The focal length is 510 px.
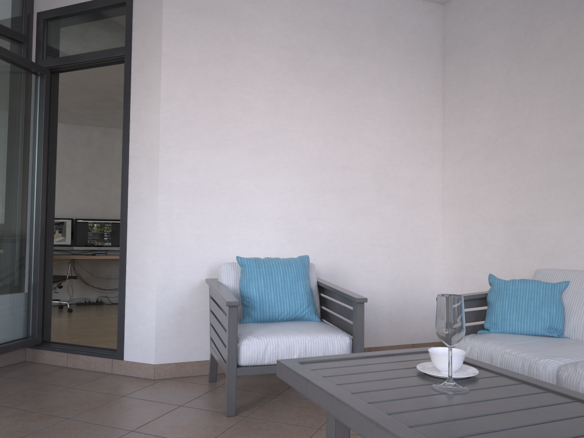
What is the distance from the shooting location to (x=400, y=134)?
4042 millimetres

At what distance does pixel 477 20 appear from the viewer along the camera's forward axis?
3.86 metres

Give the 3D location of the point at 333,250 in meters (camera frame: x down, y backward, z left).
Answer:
(0.24, -3.78, -0.31)

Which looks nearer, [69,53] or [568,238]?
[568,238]

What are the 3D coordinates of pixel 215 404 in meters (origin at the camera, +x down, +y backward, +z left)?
(1.03, -2.80, 0.42)

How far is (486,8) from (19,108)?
3.45 metres

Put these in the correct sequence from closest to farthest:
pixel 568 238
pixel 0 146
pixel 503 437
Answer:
1. pixel 503 437
2. pixel 568 238
3. pixel 0 146

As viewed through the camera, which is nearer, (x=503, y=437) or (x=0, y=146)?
(x=503, y=437)

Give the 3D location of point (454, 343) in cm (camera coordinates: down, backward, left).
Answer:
(38, -153, -49)

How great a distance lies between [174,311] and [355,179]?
5.41 ft

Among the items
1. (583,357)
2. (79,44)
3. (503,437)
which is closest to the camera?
(503,437)

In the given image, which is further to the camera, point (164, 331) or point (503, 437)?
point (164, 331)

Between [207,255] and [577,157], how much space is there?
2.40 metres

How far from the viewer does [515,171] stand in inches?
137

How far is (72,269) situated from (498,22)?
6509 millimetres

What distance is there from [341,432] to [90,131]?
7.14 meters

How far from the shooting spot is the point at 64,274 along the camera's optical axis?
748 cm

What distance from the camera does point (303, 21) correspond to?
3.75 metres

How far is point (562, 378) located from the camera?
2179mm

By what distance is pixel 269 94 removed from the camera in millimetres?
3627

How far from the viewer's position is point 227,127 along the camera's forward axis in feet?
11.5

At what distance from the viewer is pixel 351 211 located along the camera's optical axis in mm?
3848

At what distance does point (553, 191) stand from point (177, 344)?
261 centimetres
